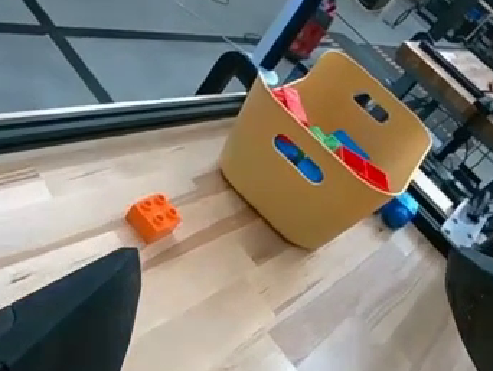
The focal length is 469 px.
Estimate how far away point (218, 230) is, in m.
0.45
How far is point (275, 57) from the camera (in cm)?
293.8
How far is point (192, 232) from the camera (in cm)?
43.0
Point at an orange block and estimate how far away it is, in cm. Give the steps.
Pixel: (153, 217)
Edge pixels: (140, 197), (166, 236)
Apparent size = √((166 - 140)² + (236 - 197)²) = 47 px
Physical size ≈ 3.8 cm
Depth = focal length · physical size / apparent size = 469 · 3.8 / 47 = 37.9 cm
